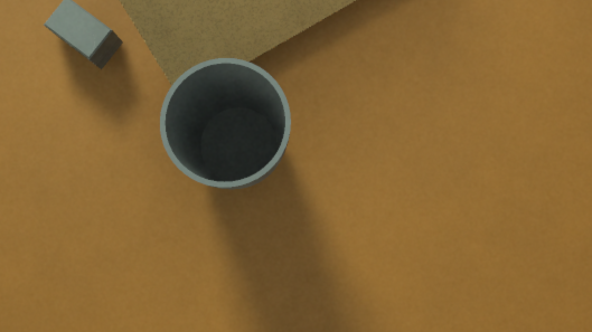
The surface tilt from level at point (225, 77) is 87°.
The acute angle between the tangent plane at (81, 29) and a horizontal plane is 0°.
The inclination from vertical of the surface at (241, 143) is 90°.
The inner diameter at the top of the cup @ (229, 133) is 4.9 cm.
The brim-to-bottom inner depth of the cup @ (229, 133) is 7.5 cm.
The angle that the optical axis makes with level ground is 85°.
